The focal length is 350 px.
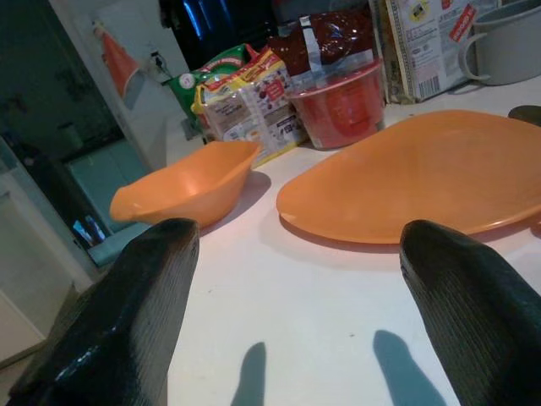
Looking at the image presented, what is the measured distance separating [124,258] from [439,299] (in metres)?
0.07

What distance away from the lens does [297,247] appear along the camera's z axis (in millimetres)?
289

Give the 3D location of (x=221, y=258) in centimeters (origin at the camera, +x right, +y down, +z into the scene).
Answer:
(-4.7, 5.3, 32.1)

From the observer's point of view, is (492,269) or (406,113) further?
(406,113)

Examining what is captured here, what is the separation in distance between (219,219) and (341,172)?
146 mm

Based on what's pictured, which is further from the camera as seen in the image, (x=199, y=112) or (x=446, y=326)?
(x=199, y=112)

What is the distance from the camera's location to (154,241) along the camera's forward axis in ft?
0.26

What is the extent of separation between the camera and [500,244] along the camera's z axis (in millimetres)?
206

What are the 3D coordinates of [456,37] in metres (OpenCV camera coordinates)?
(0.250, -0.223, 0.465)

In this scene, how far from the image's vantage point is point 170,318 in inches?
3.12

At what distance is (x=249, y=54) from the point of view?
1.833 ft

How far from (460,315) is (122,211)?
37.7cm

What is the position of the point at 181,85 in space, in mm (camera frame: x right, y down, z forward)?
(-146, -186, 550)

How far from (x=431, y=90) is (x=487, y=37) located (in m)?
0.09

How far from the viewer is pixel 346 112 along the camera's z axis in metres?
0.43

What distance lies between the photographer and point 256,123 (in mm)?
500

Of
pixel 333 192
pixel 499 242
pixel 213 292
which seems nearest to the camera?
pixel 499 242

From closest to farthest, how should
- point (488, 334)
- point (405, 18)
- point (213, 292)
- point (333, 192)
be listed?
point (488, 334) < point (213, 292) < point (333, 192) < point (405, 18)

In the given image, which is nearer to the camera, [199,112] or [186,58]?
[199,112]

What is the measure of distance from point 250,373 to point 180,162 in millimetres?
347

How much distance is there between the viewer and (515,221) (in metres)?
0.20

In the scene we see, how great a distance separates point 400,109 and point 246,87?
230 mm

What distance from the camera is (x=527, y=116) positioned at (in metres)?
0.31
